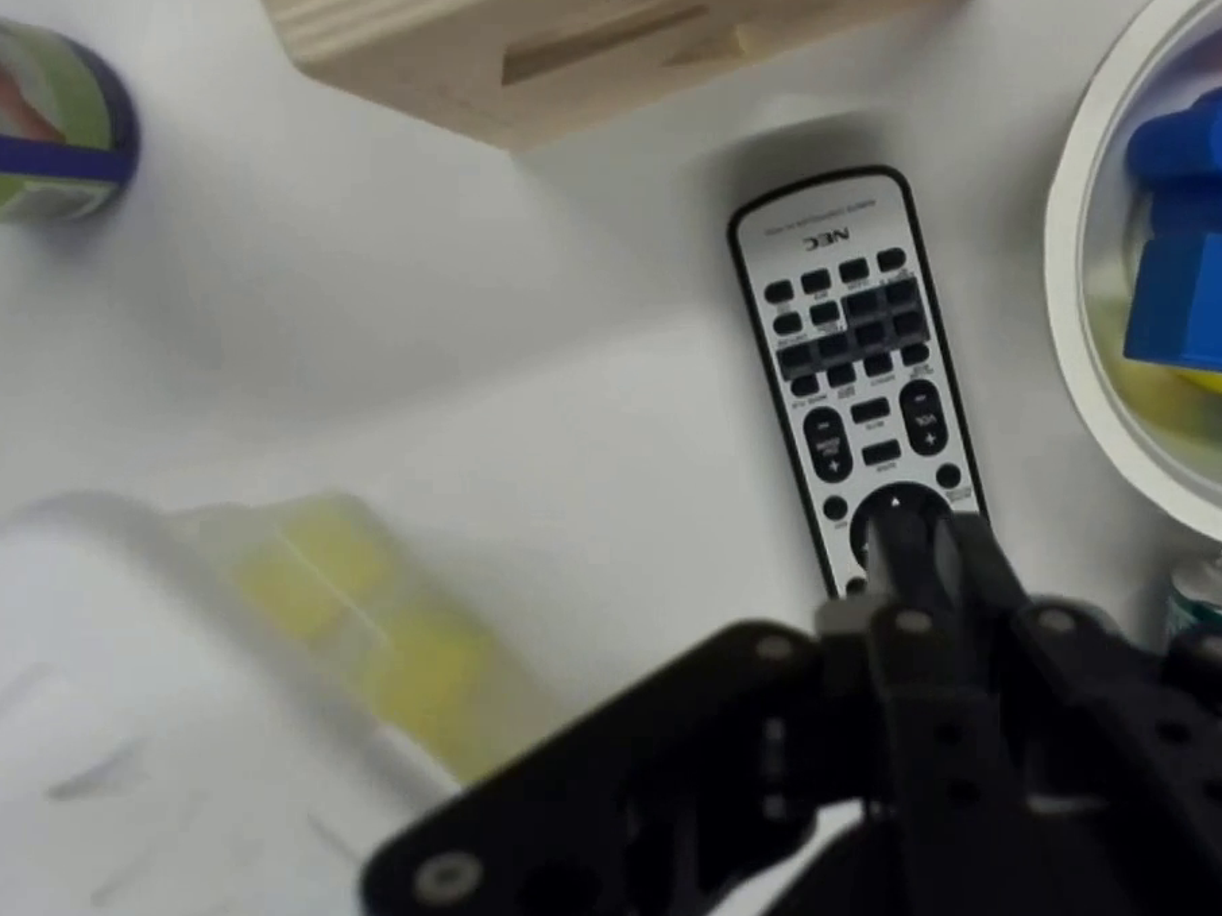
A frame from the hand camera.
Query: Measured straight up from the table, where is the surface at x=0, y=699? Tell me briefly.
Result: It's 128 mm up.
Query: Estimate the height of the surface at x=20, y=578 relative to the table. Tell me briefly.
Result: Its height is 128 mm.
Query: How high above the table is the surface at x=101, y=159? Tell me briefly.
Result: Its height is 17 mm.
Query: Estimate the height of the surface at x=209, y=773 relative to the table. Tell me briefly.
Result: Its height is 127 mm.
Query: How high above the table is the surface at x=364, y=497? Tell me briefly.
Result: It's 0 mm up.
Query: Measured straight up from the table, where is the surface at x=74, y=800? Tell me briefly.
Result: It's 127 mm up.
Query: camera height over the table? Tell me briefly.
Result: It's 284 mm up.
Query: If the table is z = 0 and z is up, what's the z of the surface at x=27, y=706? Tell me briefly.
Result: It's 128 mm up.
